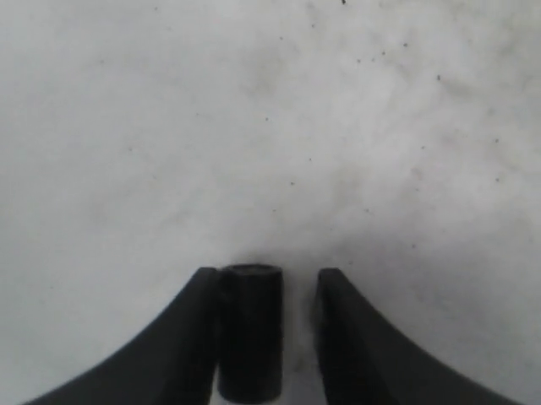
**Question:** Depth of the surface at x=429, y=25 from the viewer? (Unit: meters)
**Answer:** Around 0.119 meters.

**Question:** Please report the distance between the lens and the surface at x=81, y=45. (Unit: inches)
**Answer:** Around 5.2 inches.

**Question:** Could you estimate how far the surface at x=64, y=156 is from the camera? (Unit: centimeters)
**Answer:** Around 13.0 centimeters.

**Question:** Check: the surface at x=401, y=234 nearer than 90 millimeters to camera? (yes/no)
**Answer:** No.

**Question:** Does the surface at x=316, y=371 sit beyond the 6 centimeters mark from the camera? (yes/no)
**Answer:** Yes.

